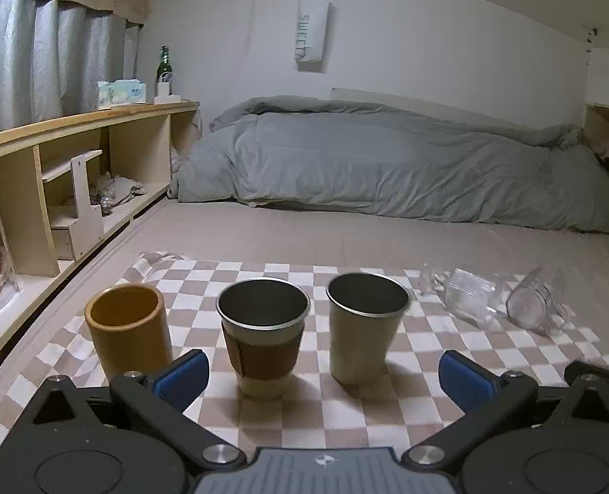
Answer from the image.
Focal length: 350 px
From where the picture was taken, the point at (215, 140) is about 111 cm away.
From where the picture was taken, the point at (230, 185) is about 109 cm away.
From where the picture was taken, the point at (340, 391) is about 34 cm away.
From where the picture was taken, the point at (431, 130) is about 129 cm away.
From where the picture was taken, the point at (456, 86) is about 135 cm away.
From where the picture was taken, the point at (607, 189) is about 116 cm away.
